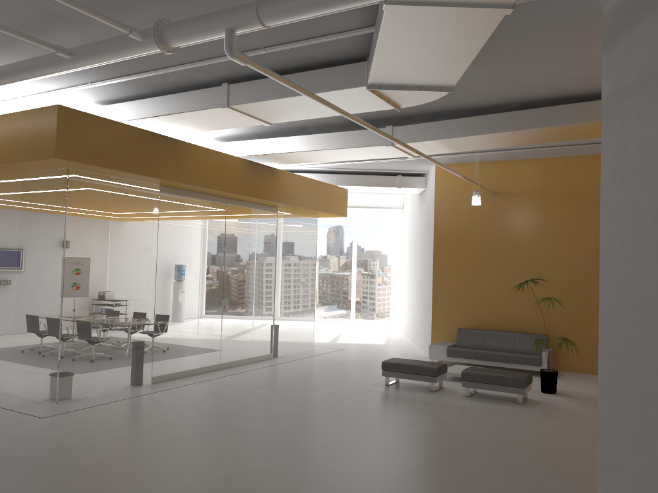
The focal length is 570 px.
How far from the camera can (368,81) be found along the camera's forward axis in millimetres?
6448

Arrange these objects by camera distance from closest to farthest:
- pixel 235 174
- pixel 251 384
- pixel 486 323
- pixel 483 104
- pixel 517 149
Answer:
1. pixel 483 104
2. pixel 251 384
3. pixel 235 174
4. pixel 517 149
5. pixel 486 323

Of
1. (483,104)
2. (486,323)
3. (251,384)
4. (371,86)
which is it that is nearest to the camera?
(371,86)

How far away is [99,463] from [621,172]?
5.56m

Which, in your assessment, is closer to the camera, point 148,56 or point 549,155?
point 148,56

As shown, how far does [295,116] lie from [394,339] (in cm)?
989

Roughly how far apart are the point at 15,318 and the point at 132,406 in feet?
7.49

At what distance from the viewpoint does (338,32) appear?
606cm

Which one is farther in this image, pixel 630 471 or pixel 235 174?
pixel 235 174

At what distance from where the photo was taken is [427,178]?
566 inches

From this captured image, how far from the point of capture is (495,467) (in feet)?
19.2

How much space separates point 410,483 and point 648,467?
6.59 feet

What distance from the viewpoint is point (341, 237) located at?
2141 cm

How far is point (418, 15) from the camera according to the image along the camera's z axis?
473cm

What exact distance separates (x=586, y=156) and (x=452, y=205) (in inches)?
117

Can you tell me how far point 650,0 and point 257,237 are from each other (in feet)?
28.0

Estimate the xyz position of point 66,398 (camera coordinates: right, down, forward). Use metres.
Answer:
(-3.68, 2.13, 7.99)

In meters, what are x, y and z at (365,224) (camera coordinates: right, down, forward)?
(1.39, -0.81, 21.44)

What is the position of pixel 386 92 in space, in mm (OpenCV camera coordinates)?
(687, -1839, 6809)

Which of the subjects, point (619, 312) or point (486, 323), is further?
point (486, 323)

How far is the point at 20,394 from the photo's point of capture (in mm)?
8240

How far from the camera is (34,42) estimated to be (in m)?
5.42

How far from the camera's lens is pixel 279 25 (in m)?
5.95
